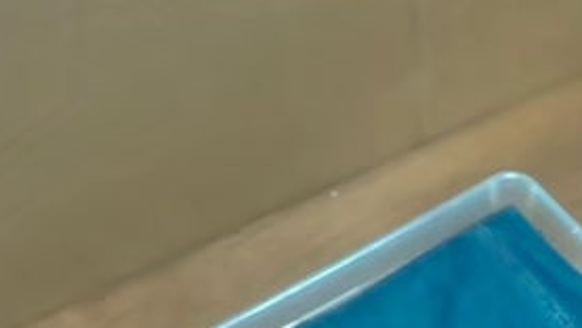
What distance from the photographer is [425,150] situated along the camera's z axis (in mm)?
816

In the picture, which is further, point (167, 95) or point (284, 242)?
point (284, 242)

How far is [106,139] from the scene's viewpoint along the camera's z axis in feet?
2.16

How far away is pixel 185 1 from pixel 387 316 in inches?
12.42

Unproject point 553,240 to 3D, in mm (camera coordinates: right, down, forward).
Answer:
(226, 66, 562)

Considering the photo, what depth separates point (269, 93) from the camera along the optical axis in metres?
0.70

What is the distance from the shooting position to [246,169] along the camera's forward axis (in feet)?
2.47

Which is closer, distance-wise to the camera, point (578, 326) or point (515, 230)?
point (578, 326)

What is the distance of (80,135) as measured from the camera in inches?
25.42

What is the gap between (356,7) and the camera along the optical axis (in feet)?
2.23

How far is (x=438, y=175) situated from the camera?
2.580ft

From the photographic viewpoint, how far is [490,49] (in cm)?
77.8

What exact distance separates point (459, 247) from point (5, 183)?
40.8cm

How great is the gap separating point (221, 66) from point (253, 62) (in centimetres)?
3.2

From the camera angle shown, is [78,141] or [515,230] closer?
[515,230]

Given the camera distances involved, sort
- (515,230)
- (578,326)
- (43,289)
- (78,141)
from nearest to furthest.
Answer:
(578,326), (515,230), (78,141), (43,289)

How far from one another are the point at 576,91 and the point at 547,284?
0.39 metres

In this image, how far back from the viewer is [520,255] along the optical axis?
1.807ft

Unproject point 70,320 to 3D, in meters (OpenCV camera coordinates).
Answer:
(-0.231, 0.167, 0.746)

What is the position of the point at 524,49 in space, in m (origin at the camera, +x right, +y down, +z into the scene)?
(0.279, -0.137, 0.797)

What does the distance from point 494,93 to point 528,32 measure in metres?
0.08

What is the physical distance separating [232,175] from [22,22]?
0.866 ft

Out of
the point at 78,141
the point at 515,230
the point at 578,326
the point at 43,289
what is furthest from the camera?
the point at 43,289
